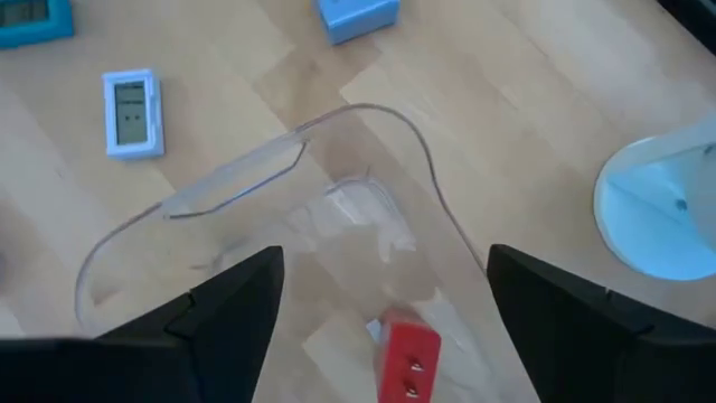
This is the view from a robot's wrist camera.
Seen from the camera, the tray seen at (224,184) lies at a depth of 26.8 cm.
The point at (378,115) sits 27.4 cm from the camera.
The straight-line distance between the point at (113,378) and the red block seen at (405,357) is 17.5 cm.
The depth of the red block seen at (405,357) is 19.6 cm.
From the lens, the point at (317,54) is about 28.1 cm away.
